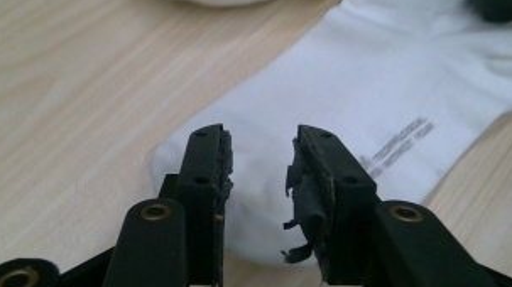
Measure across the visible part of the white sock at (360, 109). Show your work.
Actual size ≈ 8.3 cm
Endpoints: (301, 38), (430, 191)
Apparent size = √((430 - 301)² + (191 - 38)²) = 200 px
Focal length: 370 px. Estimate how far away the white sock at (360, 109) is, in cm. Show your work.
Distance from the camera = focal length · actual size / apparent size = 370 · 8.3 / 200 = 15.4 cm
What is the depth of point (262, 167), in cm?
12.9
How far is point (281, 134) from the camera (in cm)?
14.0
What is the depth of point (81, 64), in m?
0.162
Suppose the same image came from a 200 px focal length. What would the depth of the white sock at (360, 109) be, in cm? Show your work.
Distance from the camera = focal length · actual size / apparent size = 200 · 8.3 / 200 = 8.3 cm
